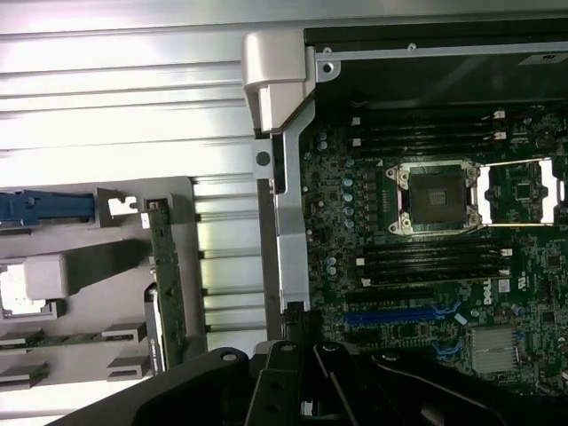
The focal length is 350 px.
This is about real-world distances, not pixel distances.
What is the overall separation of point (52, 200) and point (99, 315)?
15.4 cm

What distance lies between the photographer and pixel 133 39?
0.362 m

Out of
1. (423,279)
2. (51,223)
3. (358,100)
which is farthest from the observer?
(423,279)

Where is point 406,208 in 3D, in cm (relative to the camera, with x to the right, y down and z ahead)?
(12.3, -0.9, 34.8)

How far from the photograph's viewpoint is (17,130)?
0.365m

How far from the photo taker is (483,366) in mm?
355

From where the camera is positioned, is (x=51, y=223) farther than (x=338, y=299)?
No

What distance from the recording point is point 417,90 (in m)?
0.306

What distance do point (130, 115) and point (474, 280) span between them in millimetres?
396

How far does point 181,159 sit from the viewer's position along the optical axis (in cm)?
36.6

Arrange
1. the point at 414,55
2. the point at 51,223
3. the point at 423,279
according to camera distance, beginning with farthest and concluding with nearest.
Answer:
the point at 423,279
the point at 51,223
the point at 414,55

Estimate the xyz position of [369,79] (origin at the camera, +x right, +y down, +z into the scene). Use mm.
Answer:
(67, -107, 271)

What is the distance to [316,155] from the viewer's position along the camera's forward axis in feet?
1.150

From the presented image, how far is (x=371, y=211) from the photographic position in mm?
350

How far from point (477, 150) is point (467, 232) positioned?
0.084 metres

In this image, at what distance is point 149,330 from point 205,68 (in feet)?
0.860

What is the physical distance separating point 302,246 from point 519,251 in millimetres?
281

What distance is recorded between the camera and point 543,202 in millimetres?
311

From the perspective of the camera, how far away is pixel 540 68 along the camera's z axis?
26.2cm

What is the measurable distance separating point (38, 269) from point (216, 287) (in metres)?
0.176

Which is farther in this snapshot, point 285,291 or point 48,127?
point 48,127

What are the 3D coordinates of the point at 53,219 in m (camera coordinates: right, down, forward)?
(-0.179, 0.002, 0.270)

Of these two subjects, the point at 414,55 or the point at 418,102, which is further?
the point at 418,102
